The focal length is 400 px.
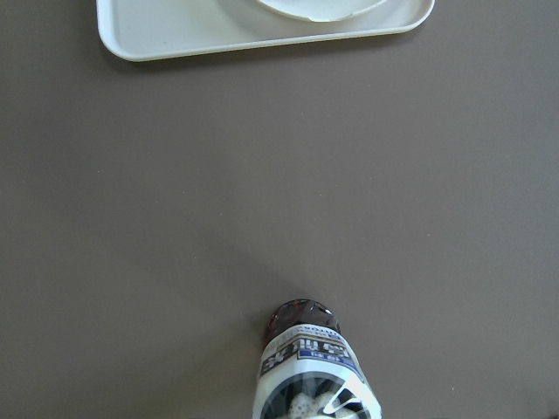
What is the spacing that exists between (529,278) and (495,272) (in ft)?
0.099

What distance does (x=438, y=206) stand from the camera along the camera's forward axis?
0.362 metres

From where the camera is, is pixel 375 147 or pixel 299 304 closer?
pixel 299 304

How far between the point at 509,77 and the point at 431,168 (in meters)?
0.112

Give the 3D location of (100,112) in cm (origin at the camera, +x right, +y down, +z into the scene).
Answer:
(-16.8, -9.0, 37.7)

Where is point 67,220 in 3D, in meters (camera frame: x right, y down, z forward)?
(-0.195, 0.011, 0.370)

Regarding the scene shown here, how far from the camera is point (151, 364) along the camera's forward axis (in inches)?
14.09

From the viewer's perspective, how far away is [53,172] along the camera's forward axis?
0.374 metres

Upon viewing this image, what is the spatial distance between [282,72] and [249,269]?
184mm

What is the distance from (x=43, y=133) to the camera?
377mm

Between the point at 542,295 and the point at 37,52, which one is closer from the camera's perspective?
the point at 542,295

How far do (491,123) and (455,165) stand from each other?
51 millimetres

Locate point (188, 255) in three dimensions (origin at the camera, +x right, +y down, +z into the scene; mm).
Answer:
(-83, 43, 364)

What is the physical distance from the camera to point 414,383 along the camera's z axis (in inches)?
13.81

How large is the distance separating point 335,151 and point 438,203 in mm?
103

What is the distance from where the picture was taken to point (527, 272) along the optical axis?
356 millimetres

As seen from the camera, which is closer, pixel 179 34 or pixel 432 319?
pixel 432 319

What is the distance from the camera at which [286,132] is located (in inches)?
14.60

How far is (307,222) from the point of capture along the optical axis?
364mm

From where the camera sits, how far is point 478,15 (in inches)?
14.80

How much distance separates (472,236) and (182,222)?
0.854 feet
